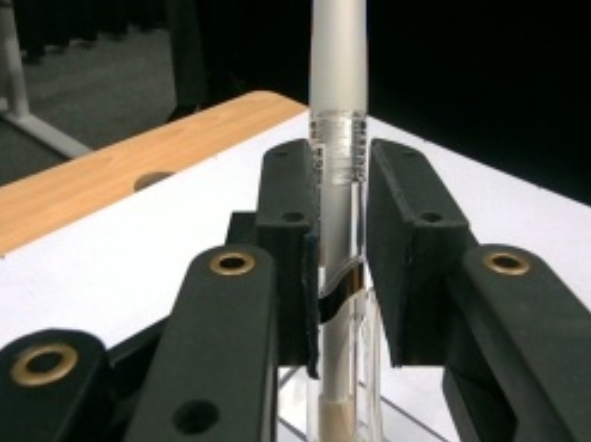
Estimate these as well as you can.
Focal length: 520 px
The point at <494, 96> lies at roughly 69 centimetres from the camera.
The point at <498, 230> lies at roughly 44 centimetres from the camera.
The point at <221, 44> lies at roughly 138 centimetres from the camera.
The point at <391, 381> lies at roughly 30 centimetres from the camera.
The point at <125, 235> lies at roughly 37 centimetres from the camera.
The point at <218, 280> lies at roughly 7 centimetres from the camera.
